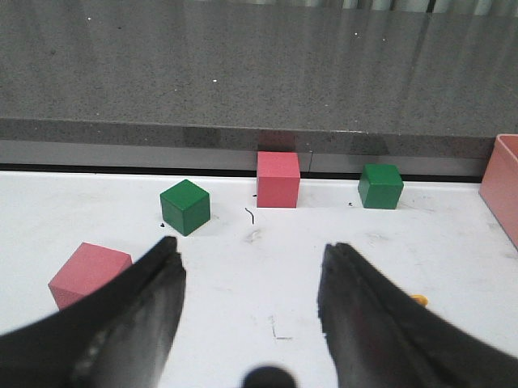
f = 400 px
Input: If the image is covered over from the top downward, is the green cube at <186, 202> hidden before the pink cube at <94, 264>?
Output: yes
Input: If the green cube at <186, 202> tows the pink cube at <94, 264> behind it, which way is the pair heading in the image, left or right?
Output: right
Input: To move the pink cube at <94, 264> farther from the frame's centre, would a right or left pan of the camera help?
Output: right
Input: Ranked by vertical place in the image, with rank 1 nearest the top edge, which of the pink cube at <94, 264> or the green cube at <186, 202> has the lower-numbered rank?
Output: the green cube
